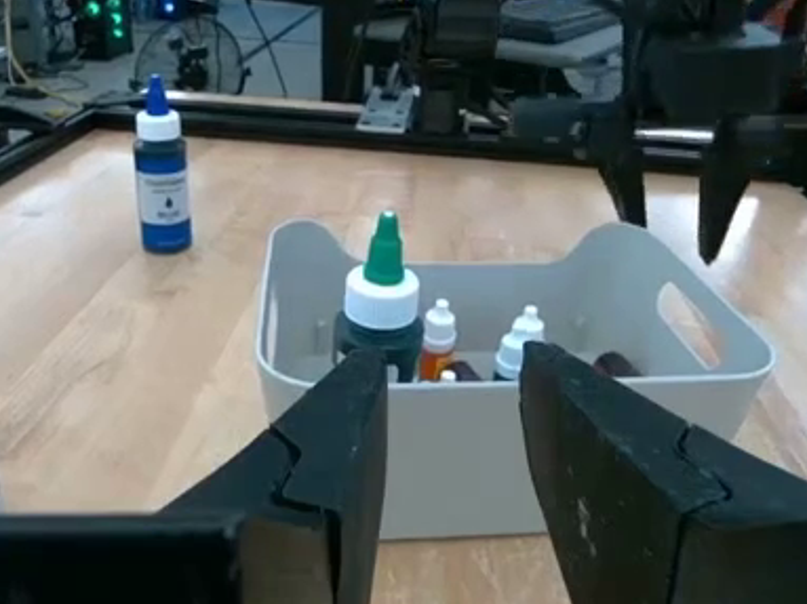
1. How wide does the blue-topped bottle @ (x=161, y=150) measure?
1.2 inches
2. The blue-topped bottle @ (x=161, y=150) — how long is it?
4.5 inches
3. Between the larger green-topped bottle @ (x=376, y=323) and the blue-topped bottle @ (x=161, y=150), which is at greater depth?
The blue-topped bottle
